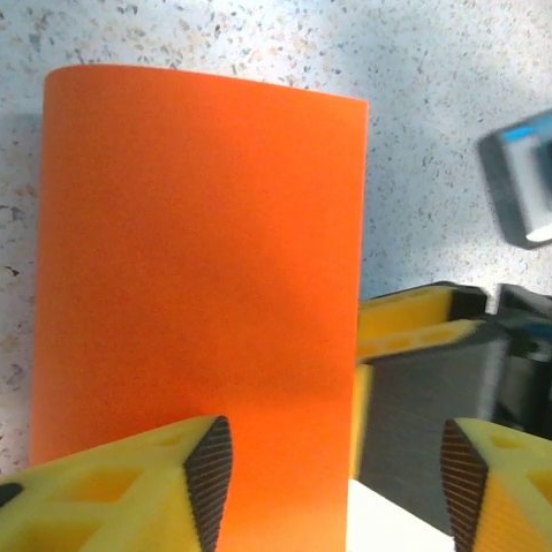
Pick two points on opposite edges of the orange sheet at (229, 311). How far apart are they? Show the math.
Physical span ≈ 7.2 cm
Edge pixels: (37, 302), (355, 318)
Span in pixels = √((355 − 37)² + (318 − 302)²) = 318 px
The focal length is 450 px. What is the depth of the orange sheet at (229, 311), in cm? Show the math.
Depth = focal length × physical span ÷ span in pixels = 450 × 7.2 ÷ 318 = 10.2 cm
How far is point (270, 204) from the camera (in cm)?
10.0
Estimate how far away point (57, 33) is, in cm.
12.4
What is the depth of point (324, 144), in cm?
10.3
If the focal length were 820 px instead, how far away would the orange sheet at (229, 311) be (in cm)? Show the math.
Depth = focal length × physical span ÷ span in pixels = 820 × 7.2 ÷ 318 = 18.6 cm
